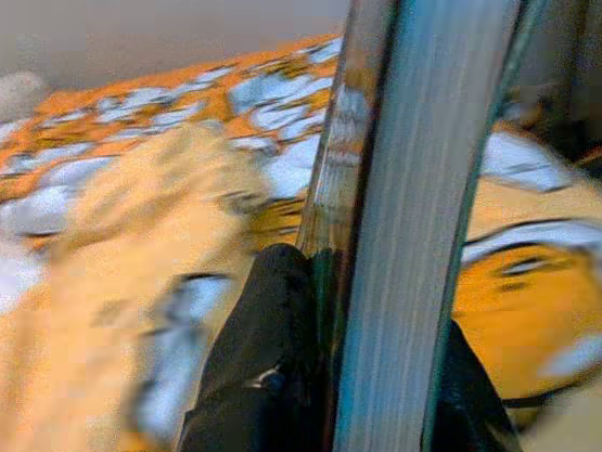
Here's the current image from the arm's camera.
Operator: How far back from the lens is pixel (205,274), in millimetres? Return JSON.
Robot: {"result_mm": 351}
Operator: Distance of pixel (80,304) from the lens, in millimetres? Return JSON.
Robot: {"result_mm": 374}
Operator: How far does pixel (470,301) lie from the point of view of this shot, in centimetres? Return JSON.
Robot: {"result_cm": 32.6}
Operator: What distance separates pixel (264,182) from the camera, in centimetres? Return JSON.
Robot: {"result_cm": 48.2}
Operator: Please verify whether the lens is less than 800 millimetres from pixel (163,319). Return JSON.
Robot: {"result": true}
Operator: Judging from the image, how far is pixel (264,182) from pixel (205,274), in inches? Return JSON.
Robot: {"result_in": 6.3}
